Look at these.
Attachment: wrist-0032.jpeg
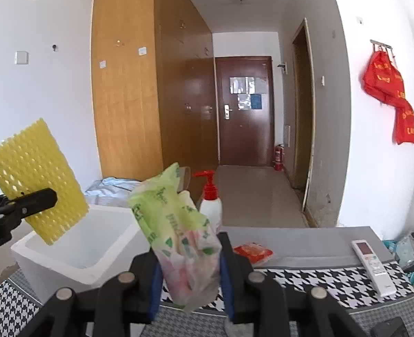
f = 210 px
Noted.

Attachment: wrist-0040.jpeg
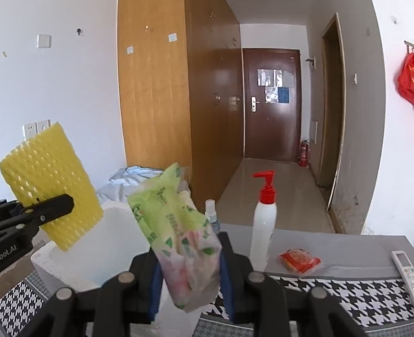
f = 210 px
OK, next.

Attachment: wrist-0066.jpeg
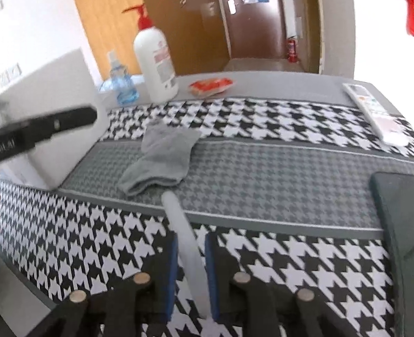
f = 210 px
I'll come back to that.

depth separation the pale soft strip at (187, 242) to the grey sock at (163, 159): 0.09 m
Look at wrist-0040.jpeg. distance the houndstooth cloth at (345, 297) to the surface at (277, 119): 3.58 m
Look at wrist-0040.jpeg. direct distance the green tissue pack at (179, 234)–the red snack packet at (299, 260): 0.36 m
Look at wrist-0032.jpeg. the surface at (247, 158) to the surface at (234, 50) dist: 2.03 m
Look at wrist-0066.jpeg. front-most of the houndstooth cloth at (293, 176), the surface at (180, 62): The houndstooth cloth at (293, 176)
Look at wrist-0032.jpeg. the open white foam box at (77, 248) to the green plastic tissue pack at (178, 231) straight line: 0.31 m
